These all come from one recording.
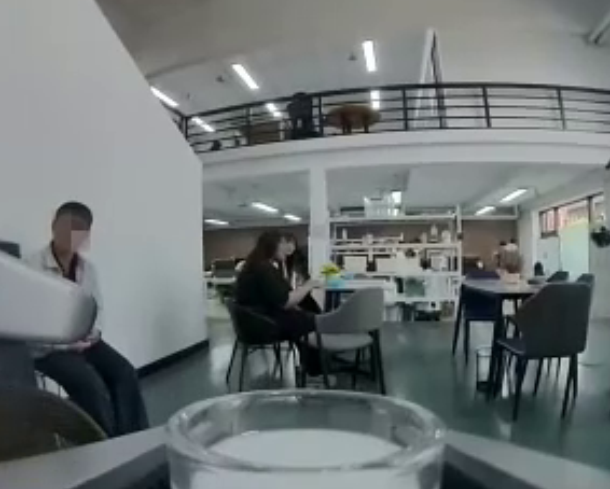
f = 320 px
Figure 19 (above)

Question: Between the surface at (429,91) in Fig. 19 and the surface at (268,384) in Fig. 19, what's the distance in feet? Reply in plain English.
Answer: I get 15.8 ft.

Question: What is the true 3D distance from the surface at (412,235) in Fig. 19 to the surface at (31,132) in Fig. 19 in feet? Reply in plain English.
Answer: About 14.3 ft.

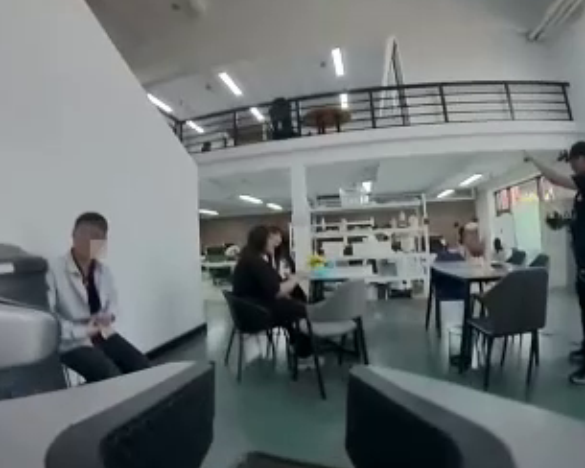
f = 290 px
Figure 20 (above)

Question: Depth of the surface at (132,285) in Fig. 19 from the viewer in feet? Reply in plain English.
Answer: About 7.1 ft from the camera.

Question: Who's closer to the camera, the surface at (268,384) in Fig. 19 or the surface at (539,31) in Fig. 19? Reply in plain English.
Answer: I'd say the surface at (268,384) in Fig. 19.

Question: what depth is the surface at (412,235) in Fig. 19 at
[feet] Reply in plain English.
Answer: It's 14.8 ft away.

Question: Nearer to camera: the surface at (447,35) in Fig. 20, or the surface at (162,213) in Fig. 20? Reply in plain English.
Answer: The closer one is the surface at (162,213) in Fig. 20.

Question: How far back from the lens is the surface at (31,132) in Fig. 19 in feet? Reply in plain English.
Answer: Close to 4.6 ft.

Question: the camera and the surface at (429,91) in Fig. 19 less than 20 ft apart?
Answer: Yes

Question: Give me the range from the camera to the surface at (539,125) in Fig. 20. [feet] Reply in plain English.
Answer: I'd estimate 11.6 ft.

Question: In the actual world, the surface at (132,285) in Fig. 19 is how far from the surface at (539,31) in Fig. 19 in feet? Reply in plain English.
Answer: Around 20.8 ft, point to point.

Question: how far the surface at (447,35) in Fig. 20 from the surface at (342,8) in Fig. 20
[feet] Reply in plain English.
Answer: I get 6.2 ft.

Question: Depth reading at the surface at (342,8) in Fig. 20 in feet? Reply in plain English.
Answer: Maybe 13.8 ft.

